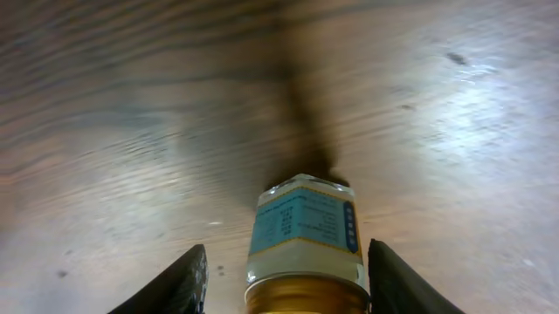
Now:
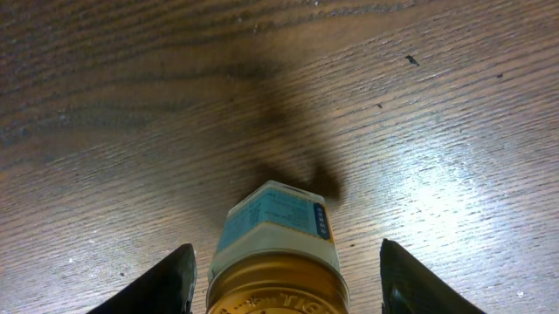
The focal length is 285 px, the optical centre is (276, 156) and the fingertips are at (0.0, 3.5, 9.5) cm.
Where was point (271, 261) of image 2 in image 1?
[300, 286]
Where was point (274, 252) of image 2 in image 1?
[304, 275]
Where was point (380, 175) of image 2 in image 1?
[403, 169]
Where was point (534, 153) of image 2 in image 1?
out of view
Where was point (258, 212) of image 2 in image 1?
[290, 219]
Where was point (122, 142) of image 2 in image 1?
[138, 139]
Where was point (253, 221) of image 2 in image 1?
[286, 230]
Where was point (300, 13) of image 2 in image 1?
[313, 8]
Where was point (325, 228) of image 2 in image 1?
[354, 237]
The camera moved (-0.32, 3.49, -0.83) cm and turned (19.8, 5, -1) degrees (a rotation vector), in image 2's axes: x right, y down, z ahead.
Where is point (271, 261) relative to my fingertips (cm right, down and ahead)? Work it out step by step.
In image 1: (300, 286)
Lens distortion: small
With the camera's turn undone = (300, 286) rotated by (-19.8, -5, 1) degrees = (274, 434)
Shift in y = 434 - 261 = 173 px
Pixels from centre = 434 - 156 = 278 px
Depth = (focal length · move down - pixels from centre · move ahead) / shift = (285 · 3.49 - 278 · (-0.83)) / 173 = (994.65 - (-230.74)) / 173 = 1225.39 / 173 = 7.1 cm
Right of the camera = (x - centre x) · depth / focal length = (271 - 276) · 7.1 / 285 = -0.1 cm
Down from the camera = (y - centre y) · depth / focal length = (261 - 156) · 7.1 / 285 = 2.6 cm
From the fingertips = (right, down, depth) - fingertips = (-0.1, 2.6, 7.1) - (0.0, 3.5, 9.5) = (-0.1, -0.9, -2.4) cm
Would closing now pinch that exact spot? maybe
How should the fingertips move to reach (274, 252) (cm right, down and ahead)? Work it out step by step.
In image 1: (304, 275)
Lens distortion: small
With the camera's turn undone = (304, 275) rotated by (-19.8, -5, 1) degrees = (279, 416)
Shift in y = 416 - 252 = 164 px
Pixels from centre = 416 - 156 = 260 px
Depth = (focal length · move down - pixels from centre · move ahead) / shift = (285 · 3.49 - 260 · (-0.83)) / 164 = (994.65 - (-215.8)) / 164 = 1210.45 / 164 = 7.4 cm
Right of the camera = (x - centre x) · depth / focal length = (274 - 276) · 7.4 / 285 = -0.1 cm
Down from the camera = (y - centre y) · depth / focal length = (252 - 156) · 7.4 / 285 = 2.5 cm
From the fingertips = (right, down, depth) - fingertips = (-0.1, 2.5, 7.4) - (0.0, 3.5, 9.5) = (-0.1, -1.0, -2.1) cm
Would closing now pinch that exact spot? maybe
